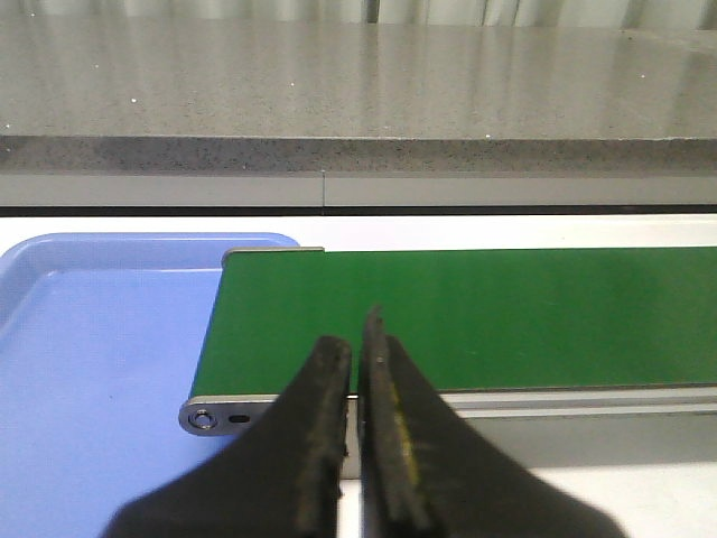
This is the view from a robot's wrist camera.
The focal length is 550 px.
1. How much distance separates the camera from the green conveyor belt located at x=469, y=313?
The green conveyor belt located at x=469, y=313 sits about 37.6 centimetres away.
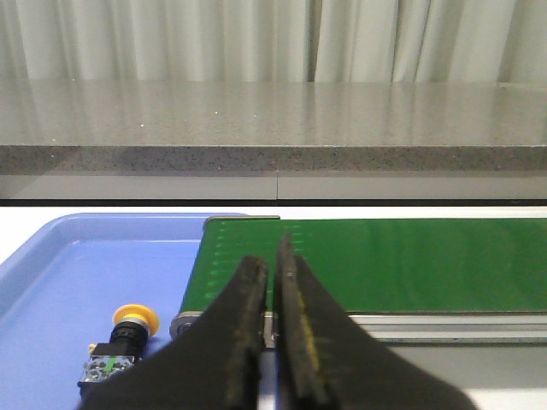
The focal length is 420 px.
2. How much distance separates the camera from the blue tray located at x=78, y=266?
The blue tray located at x=78, y=266 sits about 48.1 centimetres away.
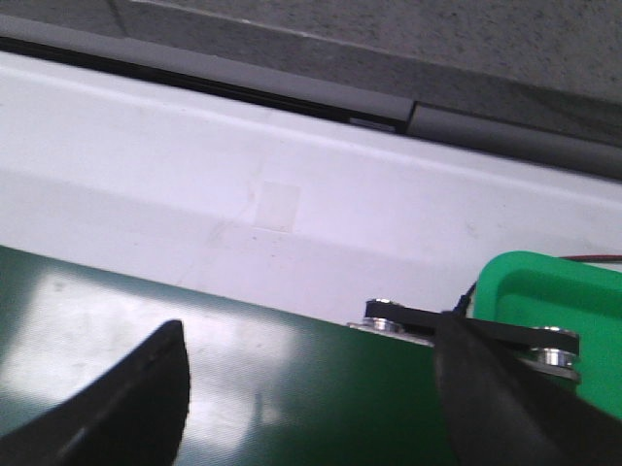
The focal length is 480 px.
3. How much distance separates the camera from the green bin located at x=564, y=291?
The green bin located at x=564, y=291 sits about 33.0 centimetres away.
